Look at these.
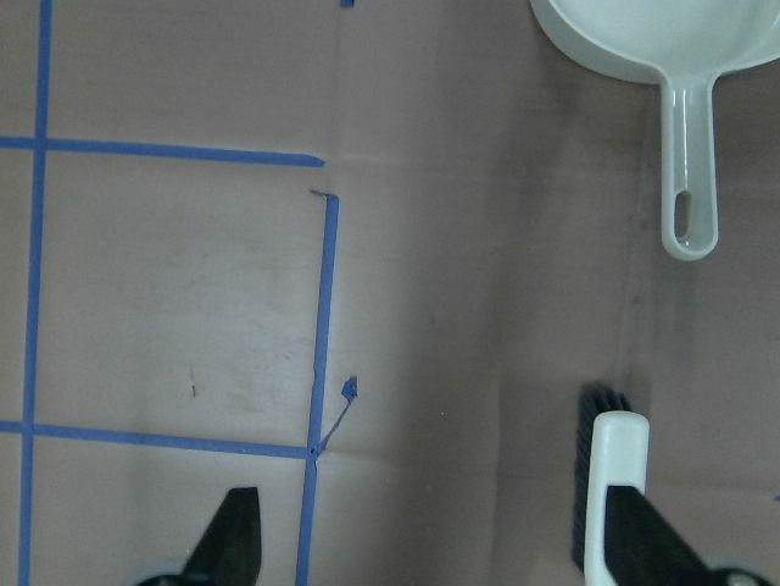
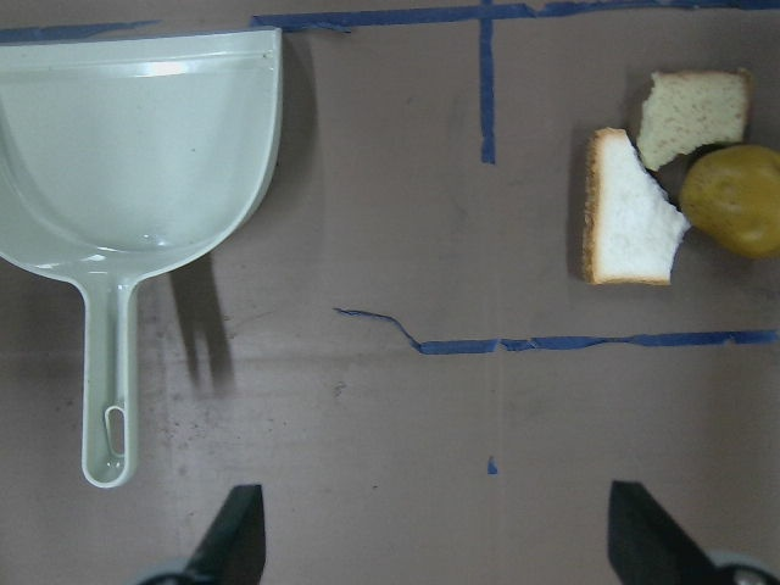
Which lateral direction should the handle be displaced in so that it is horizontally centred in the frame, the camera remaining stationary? right
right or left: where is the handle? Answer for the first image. right
